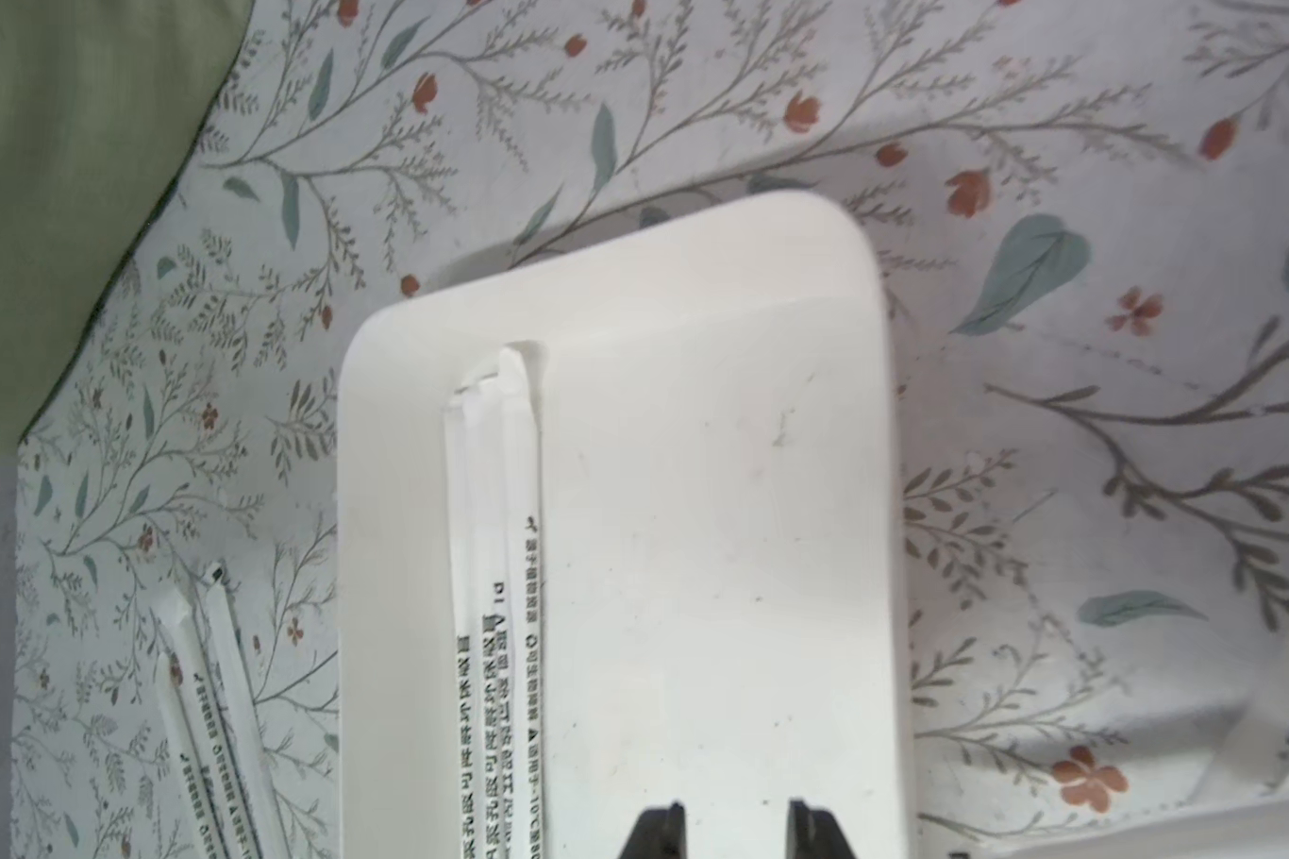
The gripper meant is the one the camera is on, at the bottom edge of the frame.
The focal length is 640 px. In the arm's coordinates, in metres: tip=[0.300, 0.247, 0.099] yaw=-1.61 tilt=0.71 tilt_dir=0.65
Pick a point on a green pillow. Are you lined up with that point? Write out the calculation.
Green pillow: at (33, 58)
Going straight down, the gripper lands at: (887, 714)
Gap right in the image ~ -0.349 m
Gap up in the image ~ 0.237 m
Image right, in the arm's axes = (cos(yaw), sin(yaw)) = (cos(-1.61), sin(-1.61)) = (-0.039, -0.999)
Image up, in the arm's axes = (-sin(yaw), cos(yaw)) = (0.999, -0.039)
Move = gap right * image right + gap up * image up = -0.349 * (-0.039, -0.999) + 0.237 * (0.999, -0.039) = (0.250, 0.339) m
Target = tip + move = (0.300, 0.247) + (0.250, 0.339) = (0.550, 0.586) m
Length of the move = sqrt(0.250**2 + 0.339**2) = 0.421 m
Lined up (within 0.02 m)? 0.421 >= 0.02, so no
